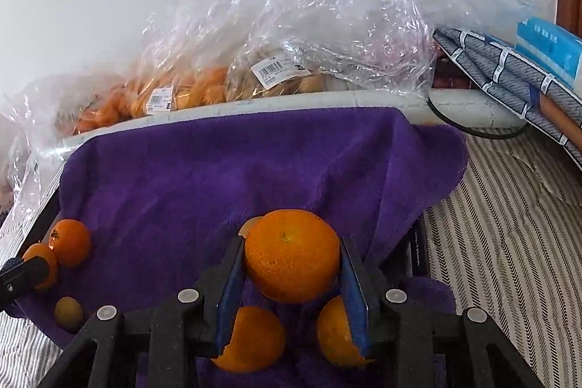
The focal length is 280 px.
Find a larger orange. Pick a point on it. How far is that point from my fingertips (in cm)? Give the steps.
Where the fingertips would meet: pixel (293, 249), depth ≈ 12.9 cm
Larger orange: pixel (292, 255), depth ≈ 10.0 cm
Ahead = object depth − fingertip depth = 10.0 − 12.9 = -2.9 cm
Right of the fingertips ≈ -0.1 cm
Down from the fingertips ≈ -0.6 cm
Straight-line distance = √(ahead² + right² + down²) = √((-2.9)² + (-0.1)² + (-0.6)²) = 3.0 cm
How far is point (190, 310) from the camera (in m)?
0.071
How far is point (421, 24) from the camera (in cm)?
17.6
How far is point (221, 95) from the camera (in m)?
0.292
